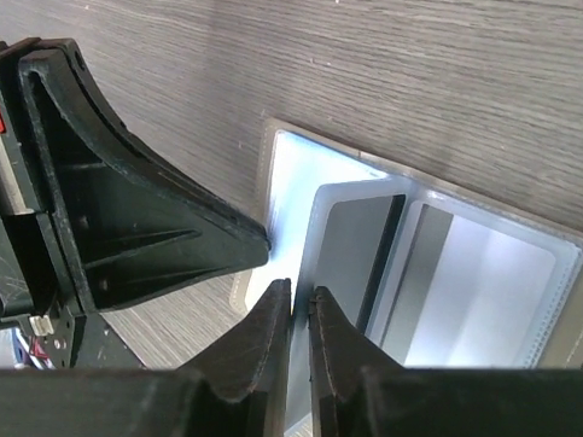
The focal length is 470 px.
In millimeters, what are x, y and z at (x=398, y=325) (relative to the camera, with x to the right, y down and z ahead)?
(44, 43, 189)

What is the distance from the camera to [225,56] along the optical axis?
0.255 m

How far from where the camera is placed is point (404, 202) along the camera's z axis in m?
0.183

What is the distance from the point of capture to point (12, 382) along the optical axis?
1.36 inches

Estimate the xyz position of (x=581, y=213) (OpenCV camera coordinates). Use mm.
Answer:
(90, -2, 144)

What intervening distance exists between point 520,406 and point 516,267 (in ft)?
0.455

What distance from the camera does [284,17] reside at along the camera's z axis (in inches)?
8.88

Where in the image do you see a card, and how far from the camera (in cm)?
(301,296), 13.6 cm

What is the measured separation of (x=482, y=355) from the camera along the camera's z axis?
0.165 metres

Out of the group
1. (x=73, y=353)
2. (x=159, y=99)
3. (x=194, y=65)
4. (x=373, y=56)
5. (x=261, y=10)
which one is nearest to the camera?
(x=373, y=56)

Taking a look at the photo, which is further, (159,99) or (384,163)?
(159,99)

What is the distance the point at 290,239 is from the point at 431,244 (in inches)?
2.76

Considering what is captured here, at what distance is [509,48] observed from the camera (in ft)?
0.514

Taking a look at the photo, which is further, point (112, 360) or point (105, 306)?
point (112, 360)

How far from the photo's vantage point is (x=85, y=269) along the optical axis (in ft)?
0.601

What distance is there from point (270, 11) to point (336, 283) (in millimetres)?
145

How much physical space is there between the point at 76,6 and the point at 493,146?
0.341 meters

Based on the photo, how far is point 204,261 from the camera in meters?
0.211
